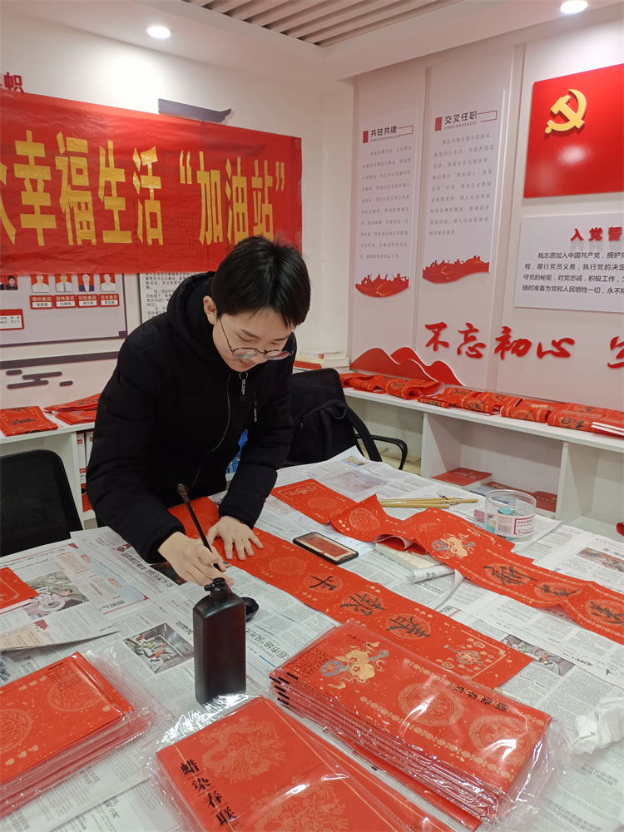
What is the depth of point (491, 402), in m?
2.664
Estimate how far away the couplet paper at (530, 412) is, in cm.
255.5
